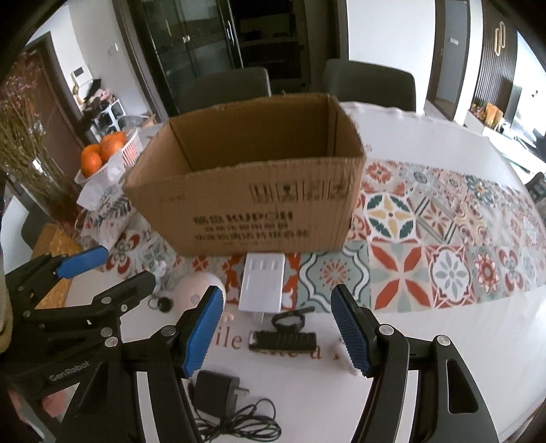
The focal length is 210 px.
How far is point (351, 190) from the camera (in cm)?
16.5
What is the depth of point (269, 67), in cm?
236.1
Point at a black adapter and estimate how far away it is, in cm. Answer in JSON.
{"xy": [214, 391], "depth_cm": 16.8}
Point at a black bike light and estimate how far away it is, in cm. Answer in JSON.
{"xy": [282, 340], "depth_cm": 19.4}
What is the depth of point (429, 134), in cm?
40.7
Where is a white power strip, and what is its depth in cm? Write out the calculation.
Location: (262, 281)
Edges: (242, 280), (283, 284)
Apparent size = √((283 − 242)² + (284 − 280)²) = 41 px
Real size ≈ 4.9 cm
Distance = focal length × real size ÷ apparent size = 210 × 4.9 ÷ 41 = 25.1 cm
